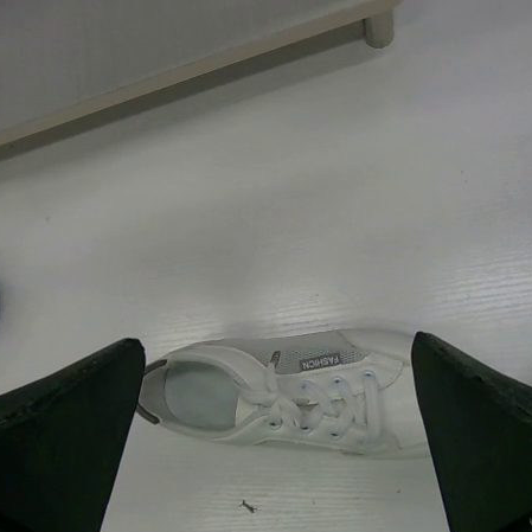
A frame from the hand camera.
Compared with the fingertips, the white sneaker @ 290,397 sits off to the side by 0.4 cm right.
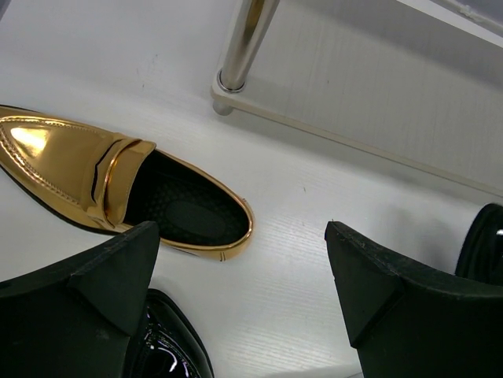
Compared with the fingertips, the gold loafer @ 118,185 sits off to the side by 11.0 cm left.
